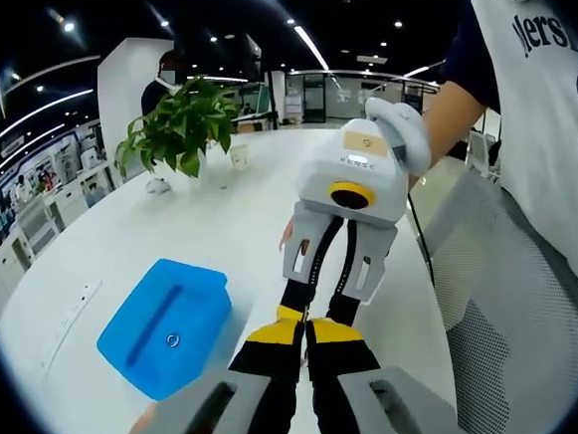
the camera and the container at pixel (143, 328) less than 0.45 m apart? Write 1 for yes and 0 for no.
1
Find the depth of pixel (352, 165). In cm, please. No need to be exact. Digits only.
11
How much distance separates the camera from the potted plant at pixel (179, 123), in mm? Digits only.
421
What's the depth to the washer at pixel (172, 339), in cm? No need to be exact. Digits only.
20
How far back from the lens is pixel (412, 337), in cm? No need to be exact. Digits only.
18
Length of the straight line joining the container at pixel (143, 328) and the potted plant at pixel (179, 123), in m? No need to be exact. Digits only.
0.44
